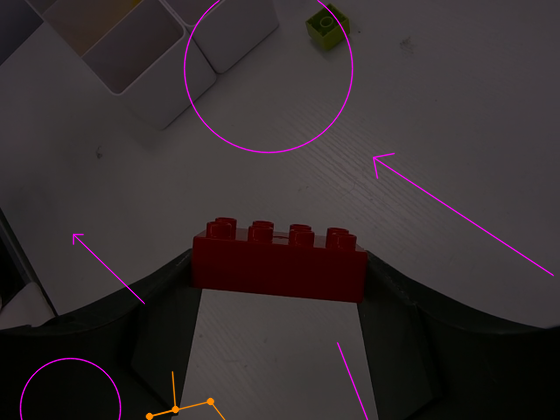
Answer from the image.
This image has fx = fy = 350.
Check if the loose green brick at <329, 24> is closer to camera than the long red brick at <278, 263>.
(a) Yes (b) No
b
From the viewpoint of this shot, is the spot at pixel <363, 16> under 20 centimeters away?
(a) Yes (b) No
b
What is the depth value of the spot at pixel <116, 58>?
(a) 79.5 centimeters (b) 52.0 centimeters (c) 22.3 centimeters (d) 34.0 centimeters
d
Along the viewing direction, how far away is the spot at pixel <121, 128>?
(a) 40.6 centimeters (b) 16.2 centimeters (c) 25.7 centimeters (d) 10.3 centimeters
a
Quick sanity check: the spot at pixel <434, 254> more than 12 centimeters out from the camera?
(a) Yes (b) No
a
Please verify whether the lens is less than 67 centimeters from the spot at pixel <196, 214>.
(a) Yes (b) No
a
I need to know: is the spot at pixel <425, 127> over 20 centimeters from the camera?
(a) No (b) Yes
b
